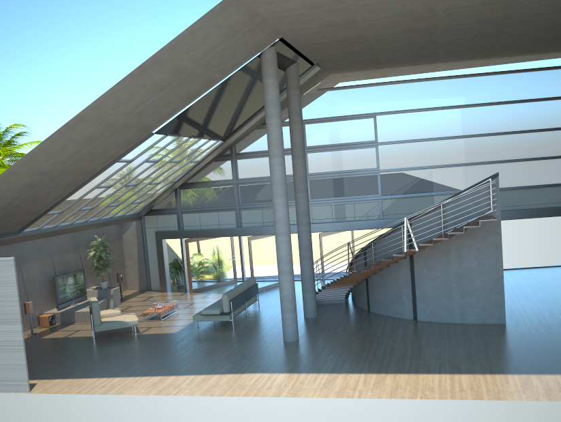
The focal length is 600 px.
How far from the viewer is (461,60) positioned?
19079 mm

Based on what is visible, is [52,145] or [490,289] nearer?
[52,145]

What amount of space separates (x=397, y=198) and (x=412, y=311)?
17.6ft

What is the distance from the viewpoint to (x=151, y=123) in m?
14.2

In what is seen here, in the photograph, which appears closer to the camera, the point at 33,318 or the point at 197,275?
the point at 33,318

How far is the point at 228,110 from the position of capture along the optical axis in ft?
55.0

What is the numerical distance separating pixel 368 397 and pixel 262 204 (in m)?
11.3

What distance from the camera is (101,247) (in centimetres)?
2038

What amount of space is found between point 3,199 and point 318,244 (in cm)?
2211

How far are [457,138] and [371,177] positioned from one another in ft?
9.86

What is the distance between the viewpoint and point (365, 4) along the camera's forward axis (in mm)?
11782

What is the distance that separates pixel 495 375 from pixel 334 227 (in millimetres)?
9636

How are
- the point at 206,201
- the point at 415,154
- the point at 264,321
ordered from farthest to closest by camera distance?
1. the point at 206,201
2. the point at 415,154
3. the point at 264,321

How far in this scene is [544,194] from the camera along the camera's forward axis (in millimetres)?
19432

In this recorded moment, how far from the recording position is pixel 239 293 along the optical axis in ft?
56.1

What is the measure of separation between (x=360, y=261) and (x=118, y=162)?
23.2 ft

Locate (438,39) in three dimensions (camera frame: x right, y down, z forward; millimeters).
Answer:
(4086, -4407, 15668)

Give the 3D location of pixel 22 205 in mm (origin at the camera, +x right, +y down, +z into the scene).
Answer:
(-6093, -118, 14387)

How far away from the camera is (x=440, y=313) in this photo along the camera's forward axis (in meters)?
15.0

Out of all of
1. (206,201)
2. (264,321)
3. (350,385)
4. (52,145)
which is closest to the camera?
(350,385)

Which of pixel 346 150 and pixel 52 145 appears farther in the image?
pixel 346 150

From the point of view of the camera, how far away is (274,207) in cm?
1429

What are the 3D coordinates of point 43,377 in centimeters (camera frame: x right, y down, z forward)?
(-516, 362, 1313)
